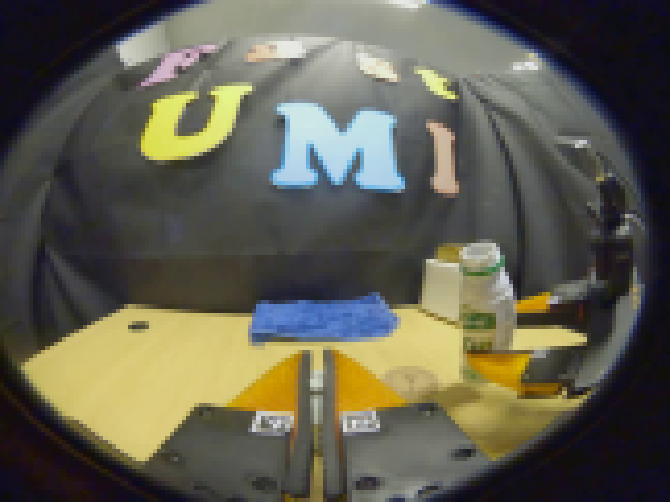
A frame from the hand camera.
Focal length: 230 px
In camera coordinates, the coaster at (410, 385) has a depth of 28 cm.
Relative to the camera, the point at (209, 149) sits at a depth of 48 cm.
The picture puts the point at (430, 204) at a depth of 67 cm.
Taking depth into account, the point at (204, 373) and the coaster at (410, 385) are 35 cm apart.
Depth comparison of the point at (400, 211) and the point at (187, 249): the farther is the point at (400, 211).
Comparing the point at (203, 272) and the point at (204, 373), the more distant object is the point at (203, 272).
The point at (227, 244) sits 53 cm from the camera.
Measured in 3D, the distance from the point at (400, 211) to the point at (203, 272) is 60 cm.
